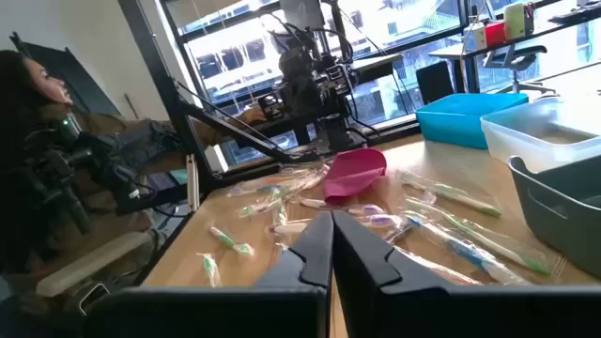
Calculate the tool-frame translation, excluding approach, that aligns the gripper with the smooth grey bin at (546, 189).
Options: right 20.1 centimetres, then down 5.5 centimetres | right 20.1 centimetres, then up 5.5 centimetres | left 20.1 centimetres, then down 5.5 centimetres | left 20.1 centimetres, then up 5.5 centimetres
right 20.1 centimetres, then down 5.5 centimetres

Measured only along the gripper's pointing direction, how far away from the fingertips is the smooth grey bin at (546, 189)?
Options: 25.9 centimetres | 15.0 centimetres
15.0 centimetres

